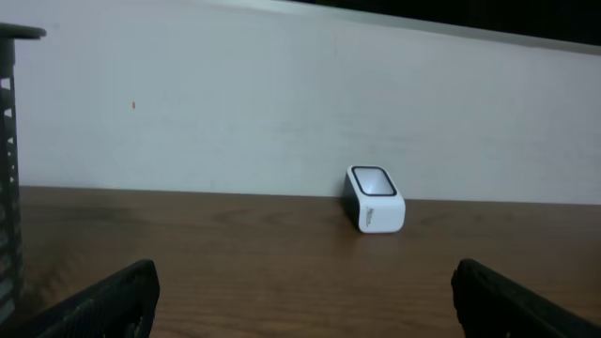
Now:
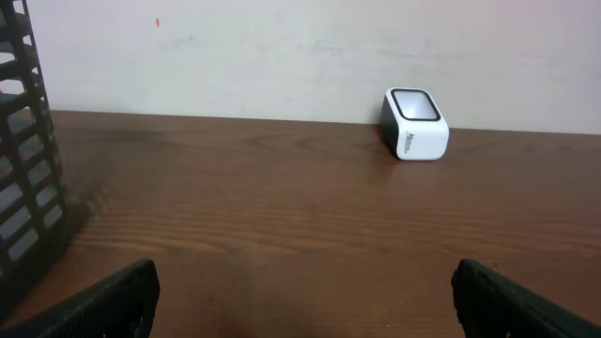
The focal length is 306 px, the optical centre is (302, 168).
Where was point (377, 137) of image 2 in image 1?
[341, 210]
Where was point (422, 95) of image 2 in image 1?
[379, 171]
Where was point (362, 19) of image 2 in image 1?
[323, 105]
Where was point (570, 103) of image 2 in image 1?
[506, 176]
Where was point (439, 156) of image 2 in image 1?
[398, 229]
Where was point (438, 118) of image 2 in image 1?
[394, 193]
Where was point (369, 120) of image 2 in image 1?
[333, 193]
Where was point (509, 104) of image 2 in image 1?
[456, 177]
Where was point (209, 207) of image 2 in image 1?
[174, 290]
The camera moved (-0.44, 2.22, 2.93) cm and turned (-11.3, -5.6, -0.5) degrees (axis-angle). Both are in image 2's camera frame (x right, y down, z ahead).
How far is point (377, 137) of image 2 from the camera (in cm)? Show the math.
Same point in image 1: (341, 210)
Lens distortion: small
Corrected for the turn = (341, 210) rotated by (11.3, 5.6, 0.5) degrees = (371, 150)
Disparity in y = 150 - 137 = 13 px
Pixels from centre = 150 - 168 = -18 px
Depth = (focal length · move down - pixels from centre · move ahead) / disparity = (306 · 2.22 - (-18) · 2.93) / 13 = (679.32 - (-52.74)) / 13 = 732.06 / 13 = 56.3 cm
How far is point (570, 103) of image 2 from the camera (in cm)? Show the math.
Same point in image 1: (506, 176)
Lens distortion: small
Corrected for the turn = (506, 176) rotated by (11.3, 5.6, 0.5) degrees = (556, 115)
Disparity in x = 556 - 570 = -14 px
Pixels from centre = 556 - 302 = 254 px
Depth = (focal length · move right - pixels from centre · move ahead) / disparity = (306 · (-0.44) - 254 · 2.93) / (-14) = (-134.64 - 744.22) / (-14) = -878.86 / (-14) = 62.8 cm
